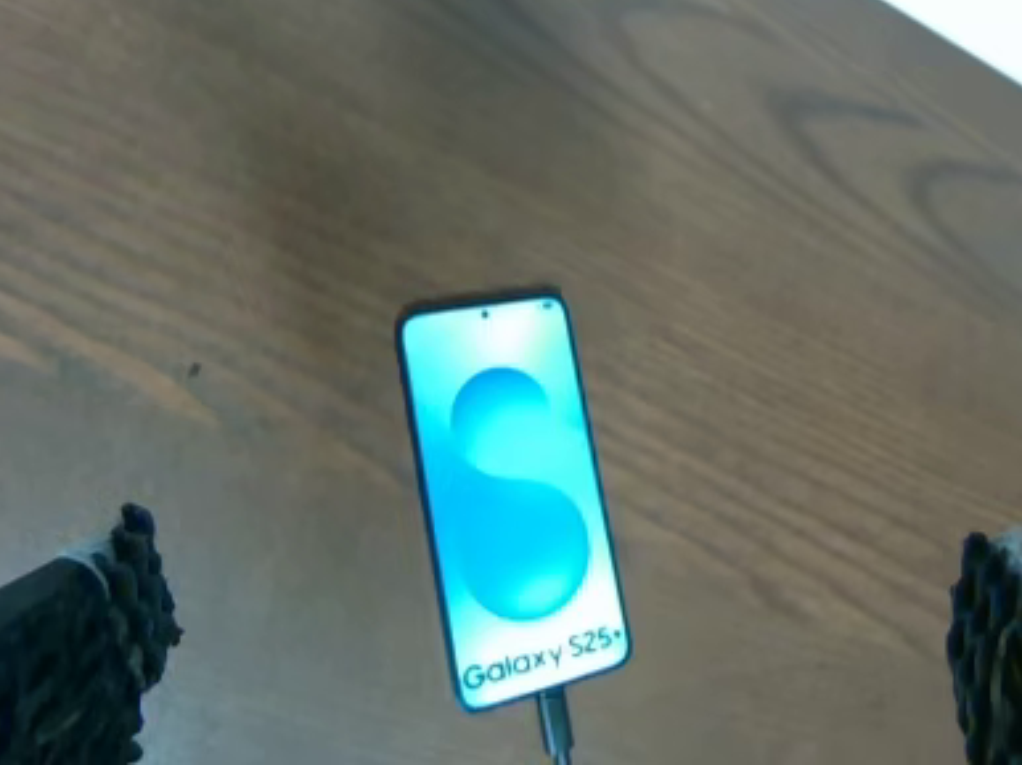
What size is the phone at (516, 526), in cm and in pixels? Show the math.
True size ≈ 15.7 cm
Opposite edges: (477, 298), (545, 687)
Size in the image = sqrt((545 - 477)^2 + (687 - 298)^2) = 395 px
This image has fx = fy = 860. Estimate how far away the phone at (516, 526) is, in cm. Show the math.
Distance = focal length * true size / size in the image = 860 * 15.7 / 395 = 34.2 cm
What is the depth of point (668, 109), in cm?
42.9
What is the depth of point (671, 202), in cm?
41.8
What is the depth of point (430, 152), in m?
0.375
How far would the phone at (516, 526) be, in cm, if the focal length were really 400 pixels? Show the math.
Distance = focal length * true size / size in the image = 400 * 15.7 / 395 = 15.9 cm
